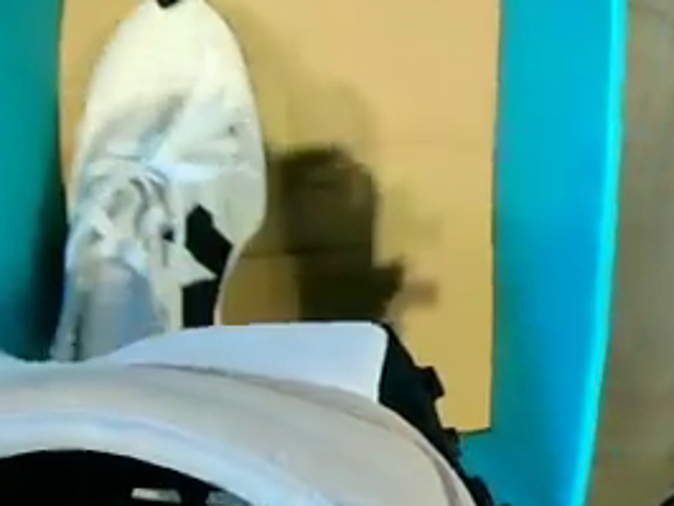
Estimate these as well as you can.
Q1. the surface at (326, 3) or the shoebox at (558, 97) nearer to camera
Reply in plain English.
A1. Checking the surface at (326, 3) against the shoebox at (558, 97), the one with less depth is the shoebox at (558, 97).

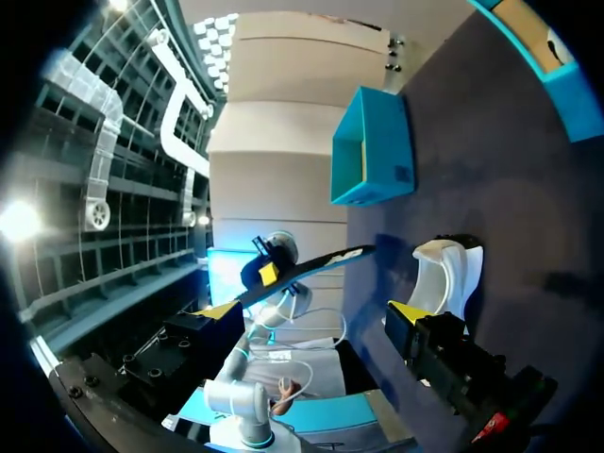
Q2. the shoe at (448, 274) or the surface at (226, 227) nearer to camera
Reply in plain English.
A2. Checking the shoe at (448, 274) against the surface at (226, 227), the one with less depth is the shoe at (448, 274).

